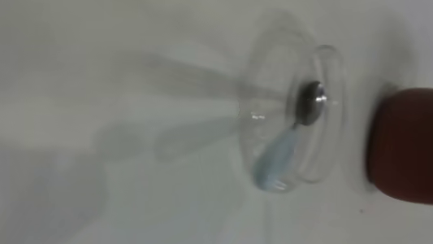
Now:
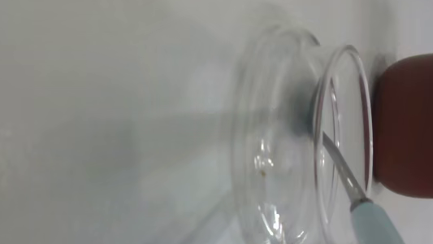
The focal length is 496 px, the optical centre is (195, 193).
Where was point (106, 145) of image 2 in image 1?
[177, 54]
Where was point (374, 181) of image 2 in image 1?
[368, 181]
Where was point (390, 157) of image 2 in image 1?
[381, 159]
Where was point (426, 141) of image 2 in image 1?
[410, 151]
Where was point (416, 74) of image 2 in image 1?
[413, 99]
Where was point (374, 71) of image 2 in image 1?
[384, 93]
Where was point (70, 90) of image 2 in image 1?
[167, 18]
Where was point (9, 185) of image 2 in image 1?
[131, 51]
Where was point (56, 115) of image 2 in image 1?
[158, 28]
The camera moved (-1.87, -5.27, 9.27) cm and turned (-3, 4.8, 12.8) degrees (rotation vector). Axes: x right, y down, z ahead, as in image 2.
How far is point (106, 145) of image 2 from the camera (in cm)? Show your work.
Same point in image 1: (177, 54)
Lens distortion: small
Without the rotation = (177, 54) rotated by (3, -4.8, -12.8) degrees = (101, 37)
Shift in y = 37 − 145 = -108 px
Pixels from centre = 37 − 193 = -156 px
Depth = (focal length × move down − pixels from centre × move ahead) / shift = (496 × (-5.27) − (-156) × 9.27) / (-108) = (-2613.92 − (-1446.12)) / (-108) = -1167.8 / (-108) = 10.8 cm
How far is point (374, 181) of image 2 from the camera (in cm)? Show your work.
Same point in image 1: (368, 181)
Lens distortion: small
Without the rotation = (368, 181) rotated by (3, -4.8, -12.8) degrees = (314, 123)
Shift in x = 314 − 374 = -60 px
Pixels from centre = 314 − 195 = 119 px
Depth = (focal length × move right − pixels from centre × move ahead) / shift = (496 × (-1.87) − 119 × 9.27) / (-60) = (-927.52 − 1103.13) / (-60) = -2030.65 / (-60) = 33.8 cm
